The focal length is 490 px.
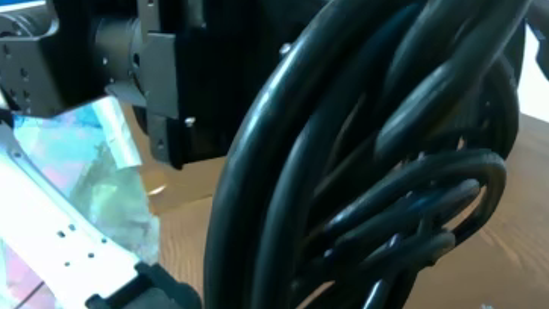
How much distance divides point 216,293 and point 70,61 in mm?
200

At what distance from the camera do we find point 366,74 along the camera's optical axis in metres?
0.089

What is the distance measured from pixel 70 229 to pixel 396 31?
40.5 centimetres

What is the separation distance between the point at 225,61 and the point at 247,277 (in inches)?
3.61

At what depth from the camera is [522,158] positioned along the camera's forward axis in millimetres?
828

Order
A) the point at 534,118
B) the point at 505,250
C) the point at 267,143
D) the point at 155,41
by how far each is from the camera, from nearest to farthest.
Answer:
1. the point at 267,143
2. the point at 155,41
3. the point at 505,250
4. the point at 534,118

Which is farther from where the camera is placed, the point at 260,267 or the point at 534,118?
the point at 534,118

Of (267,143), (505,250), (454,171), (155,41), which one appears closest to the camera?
(267,143)

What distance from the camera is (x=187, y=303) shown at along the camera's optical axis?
0.437 m

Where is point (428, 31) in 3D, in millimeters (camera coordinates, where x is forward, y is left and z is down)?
(86, -28, -22)

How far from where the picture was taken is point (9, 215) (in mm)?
424

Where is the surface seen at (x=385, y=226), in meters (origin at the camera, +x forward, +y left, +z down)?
(0.108, -0.025, 0.016)

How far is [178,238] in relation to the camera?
0.905 m

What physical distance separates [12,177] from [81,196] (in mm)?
603

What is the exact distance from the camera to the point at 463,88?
0.289ft

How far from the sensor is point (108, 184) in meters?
1.026

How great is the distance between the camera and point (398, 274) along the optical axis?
0.126 meters

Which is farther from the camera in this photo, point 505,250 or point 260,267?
point 505,250

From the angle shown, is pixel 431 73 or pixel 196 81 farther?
pixel 196 81

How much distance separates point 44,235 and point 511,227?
55.9 cm

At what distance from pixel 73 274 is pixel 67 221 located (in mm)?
49

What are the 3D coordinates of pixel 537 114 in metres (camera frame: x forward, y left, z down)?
(0.984, -0.560, -0.089)

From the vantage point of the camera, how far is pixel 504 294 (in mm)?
524
